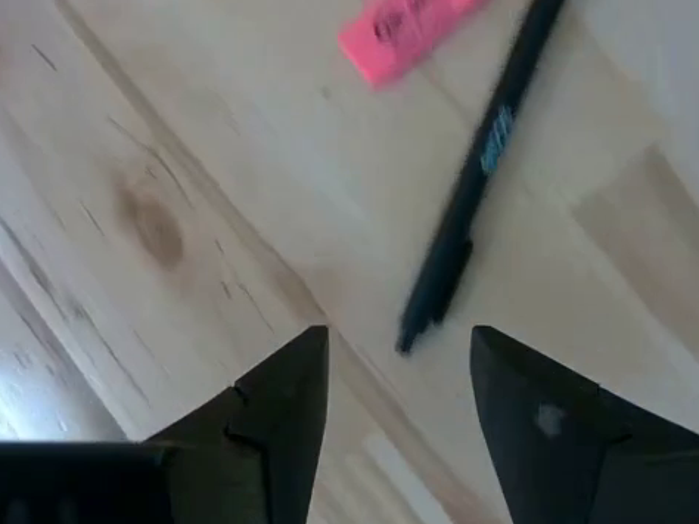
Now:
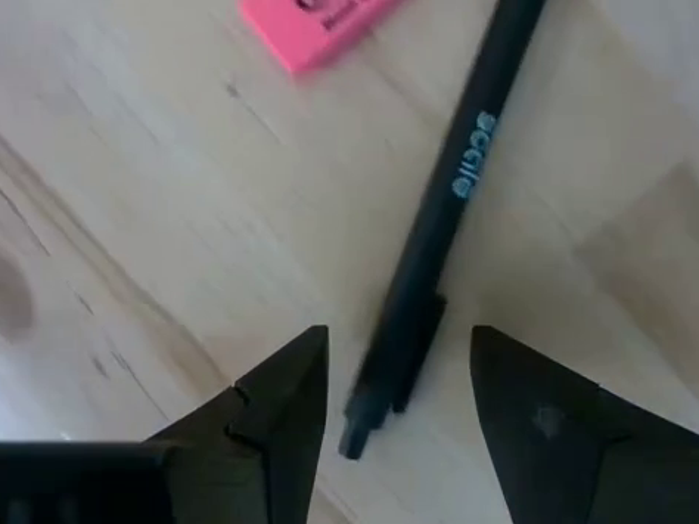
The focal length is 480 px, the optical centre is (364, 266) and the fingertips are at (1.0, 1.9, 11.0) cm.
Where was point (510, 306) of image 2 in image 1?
[522, 253]
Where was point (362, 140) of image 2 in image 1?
[418, 132]
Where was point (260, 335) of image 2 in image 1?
[340, 269]
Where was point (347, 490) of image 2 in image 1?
[398, 382]
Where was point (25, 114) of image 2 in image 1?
[185, 111]
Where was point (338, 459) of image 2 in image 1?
[392, 356]
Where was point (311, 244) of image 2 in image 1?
[379, 204]
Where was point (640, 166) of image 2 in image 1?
[622, 148]
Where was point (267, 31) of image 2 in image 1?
[355, 56]
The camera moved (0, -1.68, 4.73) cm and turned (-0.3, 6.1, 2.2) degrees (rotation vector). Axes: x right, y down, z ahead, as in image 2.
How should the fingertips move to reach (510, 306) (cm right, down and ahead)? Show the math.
In image 1: (522, 253)
Lens distortion: small
With the camera's turn undone = (522, 253) rotated by (0.3, -6.1, -2.2) degrees = (466, 246)
Parallax in y = 246 - 306 = -60 px
Pixels from centre = 246 - 266 = -20 px
Depth = (focal length * move down - pixels from centre * move ahead) / parallax = (480 * (-1.68) - (-20) * 4.73) / (-60) = (-806.4 - (-94.6)) / (-60) = -711.8 / (-60) = 11.9 cm
Right of the camera = (x - centre x) * depth / focal length = (510 - 364) * 11.9 / 480 = 3.6 cm
Down from the camera = (y - centre y) * depth / focal length = (306 - 266) * 11.9 / 480 = 1.0 cm
From the fingertips = (right, down, depth) - fingertips = (3.6, 1.0, 11.9) - (1.0, 1.9, 11.0) = (2.6, -0.9, 0.9) cm
Between the fingers? maybe
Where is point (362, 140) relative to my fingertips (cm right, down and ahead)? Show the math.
In image 1: (418, 132)
Lens distortion: small, but the shift is too small to rely on once the turn is undone
Estimated depth: about 11.4 cm
Right of the camera = (x - centre x) * depth / focal length = (362 - 364) * 11.4 / 480 = 0.0 cm
Down from the camera = (y - centre y) * depth / focal length = (140 - 266) * 11.4 / 480 = -3.0 cm
From the fingertips = (right, down, depth) - fingertips = (0.0, -3.0, 11.4) - (1.0, 1.9, 11.0) = (-1.0, -4.9, 0.4) cm
Between the fingers? no
